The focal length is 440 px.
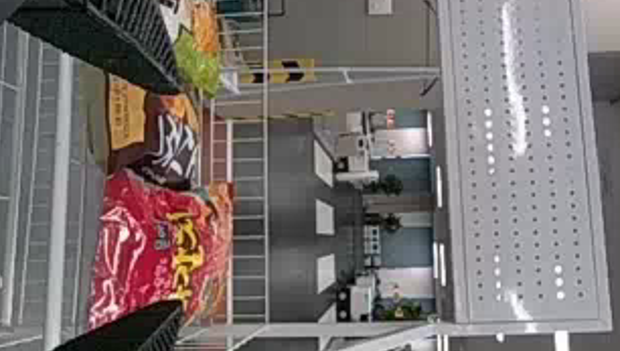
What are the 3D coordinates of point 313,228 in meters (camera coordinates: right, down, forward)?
(0.070, 0.868, 7.205)

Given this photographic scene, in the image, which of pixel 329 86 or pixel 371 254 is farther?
pixel 371 254

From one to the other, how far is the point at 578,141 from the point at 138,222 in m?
0.525

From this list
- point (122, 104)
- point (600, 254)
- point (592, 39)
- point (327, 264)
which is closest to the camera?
point (122, 104)

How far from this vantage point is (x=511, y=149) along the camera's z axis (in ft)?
1.825

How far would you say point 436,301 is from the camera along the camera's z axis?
980.2 cm

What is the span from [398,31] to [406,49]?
0.107 metres

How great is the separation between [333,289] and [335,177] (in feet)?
7.284

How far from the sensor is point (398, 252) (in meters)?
10.146

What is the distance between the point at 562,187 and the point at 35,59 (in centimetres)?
66.7

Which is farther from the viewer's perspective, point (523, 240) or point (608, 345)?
point (608, 345)

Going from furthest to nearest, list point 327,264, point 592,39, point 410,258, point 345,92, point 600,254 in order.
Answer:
point 410,258, point 327,264, point 345,92, point 592,39, point 600,254

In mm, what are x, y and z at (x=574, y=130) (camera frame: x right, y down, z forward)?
(347, -59, 547)

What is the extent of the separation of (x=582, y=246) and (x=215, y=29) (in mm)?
541

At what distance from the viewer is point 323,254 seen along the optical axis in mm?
7701

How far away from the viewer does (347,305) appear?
848.0 cm

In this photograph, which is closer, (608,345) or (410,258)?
(608,345)

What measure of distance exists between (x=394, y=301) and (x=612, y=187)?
7796 millimetres

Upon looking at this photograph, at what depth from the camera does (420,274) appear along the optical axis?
996.2 centimetres

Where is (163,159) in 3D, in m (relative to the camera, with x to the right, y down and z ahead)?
(-0.123, -0.013, 0.386)

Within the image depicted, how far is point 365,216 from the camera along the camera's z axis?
1038.0 cm

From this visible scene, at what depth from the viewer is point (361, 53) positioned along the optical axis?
234.1cm

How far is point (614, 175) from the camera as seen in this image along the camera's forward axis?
2.718 m
